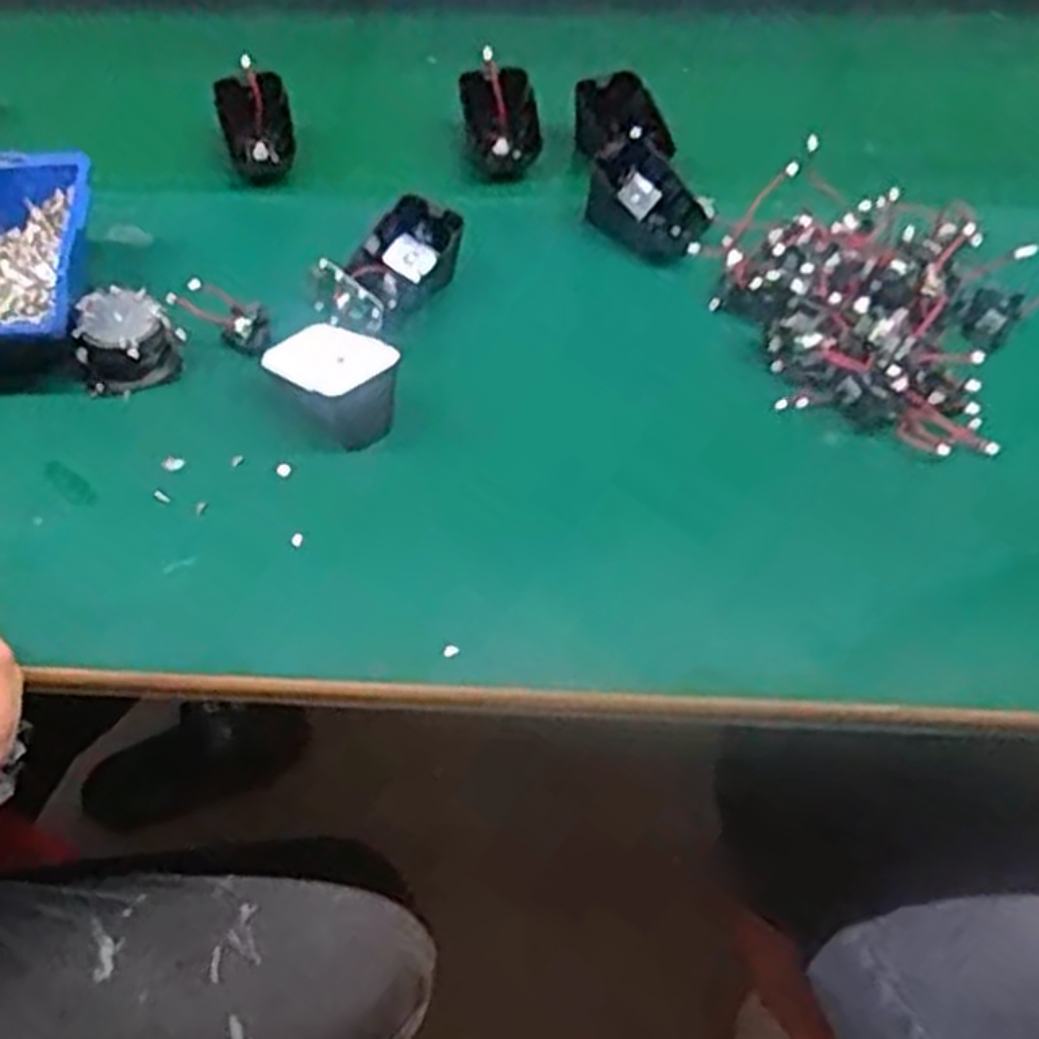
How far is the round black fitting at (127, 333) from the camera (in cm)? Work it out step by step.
Edge pixels: (72, 340), (184, 340)
Real span: about 5.9 cm
Apparent span = 184 - 72 = 112 px
Focal length: about 1080 px
Depth = focal length * real span / apparent span = 1080 * 5.9 / 112 = 56.9 cm
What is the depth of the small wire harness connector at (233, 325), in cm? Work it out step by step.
Edge pixels: (186, 283), (269, 344)
Real span: about 5.5 cm
Apparent span = sqrt((269 - 186)^2 + (344 - 283)^2) = 103 px
Depth = focal length * real span / apparent span = 1080 * 5.5 / 103 = 57.7 cm
